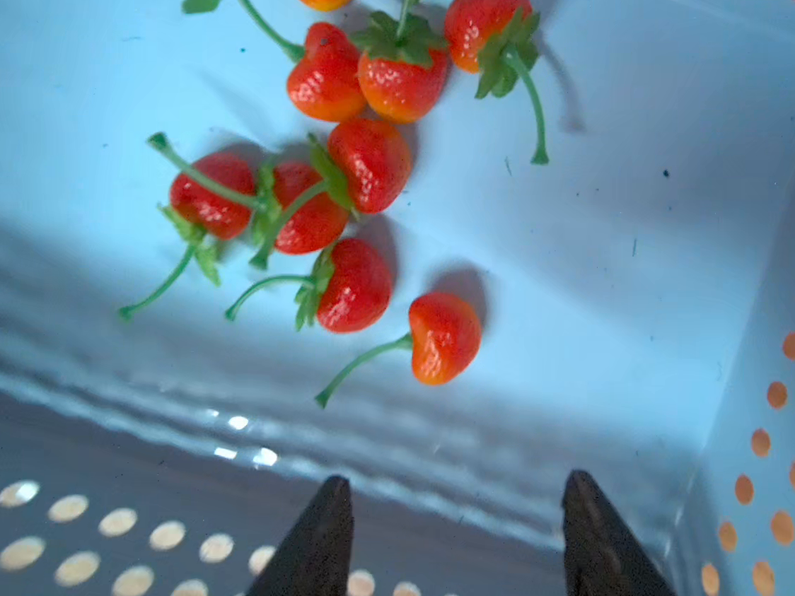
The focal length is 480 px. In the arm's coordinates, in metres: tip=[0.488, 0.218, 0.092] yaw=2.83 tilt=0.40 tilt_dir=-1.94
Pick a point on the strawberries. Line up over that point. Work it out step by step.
Strawberries: pixel (373, 165)
Where the gripper would land: (460, 378)
Gap right in the picture ≈ -0.027 m
Gap up in the picture ≈ 0.066 m
Picture right, in the arm's axes = (cos(yaw), sin(yaw)) = (cos(2.83), sin(2.83)) = (-0.952, 0.307)
Picture up, in the arm's axes = (-sin(yaw), cos(yaw)) = (-0.307, -0.952)
Move = gap right * picture right + gap up * picture up = -0.027 * (-0.952, 0.307) + 0.066 * (-0.307, -0.952) = (0.005, -0.071) m
Goal = tip + move = (0.488, 0.218) + (0.005, -0.071) = (0.493, 0.147) m
Distance to move = sqrt(0.005^2 + (-0.071)^2) = 0.071 m
Lined up before moving (within 0.02 m)? 0.071 >= 0.02, so no
